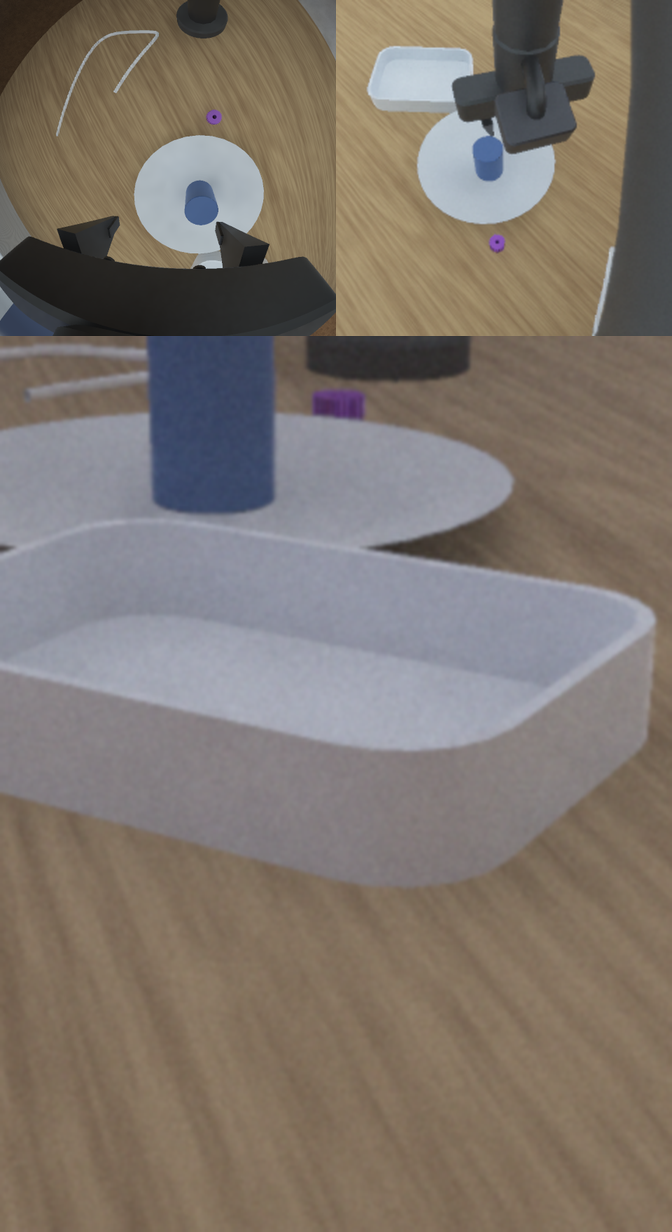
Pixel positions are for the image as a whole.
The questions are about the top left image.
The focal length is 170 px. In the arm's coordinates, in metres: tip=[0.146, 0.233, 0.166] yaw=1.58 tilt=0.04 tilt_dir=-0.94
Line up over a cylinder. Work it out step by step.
Cylinder: pixel (200, 203)
Spot straight below the gripper: (181, 164)
Error right in the picture ≈ 0.032 m
Error up in the picture ≈ -0.038 m
Picture right, in the arm's axes = (cos(yaw), sin(yaw)) = (cos(1.58), sin(1.58)) = (-0.009, 1.000)
Picture up, in the arm's axes = (-sin(yaw), cos(yaw)) = (-1.000, -0.009)
Move = error right × picture right + error up × picture up = 0.032 × (-0.009, 1.000) + (-0.038) × (-1.000, -0.009) = (0.038, 0.032) m
New position = tip + move = (0.146, 0.233) + (0.038, 0.032) = (0.184, 0.265) m
Length of the move = √(0.038² + 0.032²) = 0.050 m
Lined up before moving (within 0.02 m)? 0.050 ≥ 0.02, so no
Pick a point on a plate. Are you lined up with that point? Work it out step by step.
Plate: pixel (186, 169)
Spot straight below the gripper: (181, 164)
Error right in the picture ≈ 0.009 m
Error up in the picture ≈ -0.009 m
Picture right, in the arm's axes = (cos(yaw), sin(yaw)) = (cos(1.58), sin(1.58)) = (-0.009, 1.000)
Picture up, in the arm's axes = (-sin(yaw), cos(yaw)) = (-1.000, -0.009)
Move = error right × picture right + error up × picture up = 0.009 × (-0.009, 1.000) + (-0.009) × (-1.000, -0.009) = (0.009, 0.009) m
New position = tip + move = (0.146, 0.233) + (0.009, 0.009) = (0.155, 0.242) m
Length of the move = √(0.009² + 0.009²) = 0.013 m
Lined up (within 0.02 m)? 0.013 < 0.02, so yes
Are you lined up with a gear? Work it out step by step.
Gear: pixel (211, 120)
Spot straight below the gripper: (181, 164)
Error right in the picture ≈ 0.044 m
Error up in the picture ≈ 0.075 m
Picture right, in the arm's axes = (cos(yaw), sin(yaw)) = (cos(1.58), sin(1.58)) = (-0.009, 1.000)
Picture up, in the arm's axes = (-sin(yaw), cos(yaw)) = (-1.000, -0.009)
Move = error right × picture right + error up × picture up = 0.044 × (-0.009, 1.000) + 0.075 × (-1.000, -0.009) = (-0.075, 0.043) m
New position = tip + move = (0.146, 0.233) + (-0.075, 0.043) = (0.071, 0.276) m
Length of the move = √((-0.075)² + 0.043²) = 0.086 m
Lined up (within 0.02 m)? 0.086 ≥ 0.02, so no
